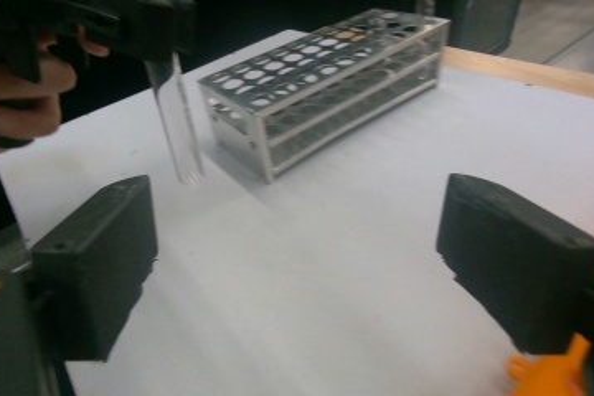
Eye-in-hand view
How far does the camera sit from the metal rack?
By my estimate, the metal rack is 30.8 cm from the camera.

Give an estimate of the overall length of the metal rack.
Physically, the metal rack is about 25.8 cm in length.

